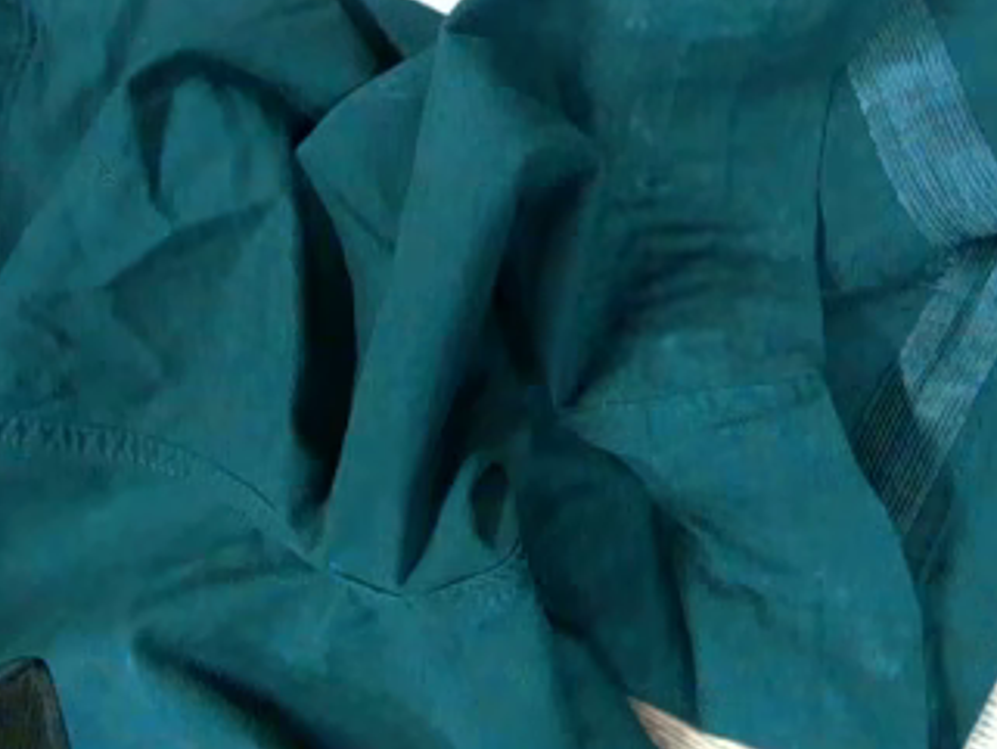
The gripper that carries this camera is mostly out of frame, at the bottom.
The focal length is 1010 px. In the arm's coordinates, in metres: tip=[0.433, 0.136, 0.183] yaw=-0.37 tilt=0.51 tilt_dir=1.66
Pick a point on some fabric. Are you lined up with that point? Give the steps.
Fabric: at (396, 374)
Going straight down, the gripper lands at: (724, 502)
Gap right in the image ≈ -0.067 m
Gap up in the image ≈ 0.032 m
Image right, in the arm's axes = (cos(yaw), sin(yaw)) = (cos(-0.37), sin(-0.37)) = (0.932, -0.362)
Image up, in the arm's axes = (-sin(yaw), cos(yaw)) = (0.362, 0.932)
Move = gap right * image right + gap up * image up = -0.067 * (0.932, -0.362) + 0.032 * (0.362, 0.932) = (-0.051, 0.054) m
Goal = tip + move = (0.433, 0.136) + (-0.051, 0.054) = (0.382, 0.190) m
Length of the move = sqrt((-0.051)^2 + 0.054^2) = 0.074 m
Lined up (within 0.02 m)? 0.074 >= 0.02, so no
